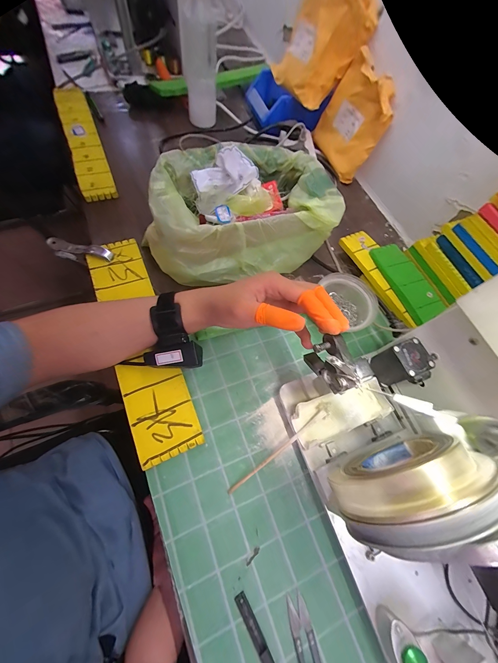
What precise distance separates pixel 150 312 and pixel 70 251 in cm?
24.8

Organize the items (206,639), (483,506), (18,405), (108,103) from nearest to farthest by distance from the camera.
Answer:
(483,506)
(206,639)
(18,405)
(108,103)

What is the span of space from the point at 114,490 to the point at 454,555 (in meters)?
0.400

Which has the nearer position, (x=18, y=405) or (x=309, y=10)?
(x=18, y=405)

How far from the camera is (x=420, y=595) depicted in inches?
11.14

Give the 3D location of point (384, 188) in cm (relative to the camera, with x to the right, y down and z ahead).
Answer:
(30.5, -32.3, 57.1)

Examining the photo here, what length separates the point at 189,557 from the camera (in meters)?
0.285

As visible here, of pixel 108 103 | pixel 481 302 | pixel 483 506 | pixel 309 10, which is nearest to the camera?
pixel 483 506

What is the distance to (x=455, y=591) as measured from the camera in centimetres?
28.3

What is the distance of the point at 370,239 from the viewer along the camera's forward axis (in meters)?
0.477

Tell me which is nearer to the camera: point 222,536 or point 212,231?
point 222,536

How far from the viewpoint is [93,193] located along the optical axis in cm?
46.6

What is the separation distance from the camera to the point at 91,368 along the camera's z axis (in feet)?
1.050

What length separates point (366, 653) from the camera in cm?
27.3

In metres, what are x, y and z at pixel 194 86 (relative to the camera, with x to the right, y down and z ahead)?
(-0.111, -0.497, 0.513)

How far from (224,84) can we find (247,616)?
97.4 cm

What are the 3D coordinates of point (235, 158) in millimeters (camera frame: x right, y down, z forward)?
(-20, -253, 369)

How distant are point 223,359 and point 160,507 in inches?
7.70

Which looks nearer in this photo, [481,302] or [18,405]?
[481,302]

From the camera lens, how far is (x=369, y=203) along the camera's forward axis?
0.569 m

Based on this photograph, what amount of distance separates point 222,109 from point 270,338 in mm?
541

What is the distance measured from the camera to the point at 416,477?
17.1cm

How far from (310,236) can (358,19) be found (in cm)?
41.8
